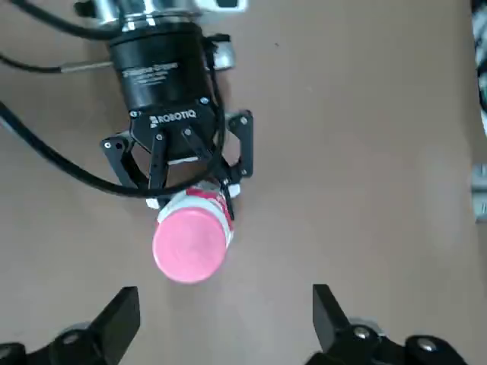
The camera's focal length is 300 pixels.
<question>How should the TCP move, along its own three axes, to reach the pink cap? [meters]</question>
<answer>0.023 to the left; 0.020 up; 0.019 forward</answer>
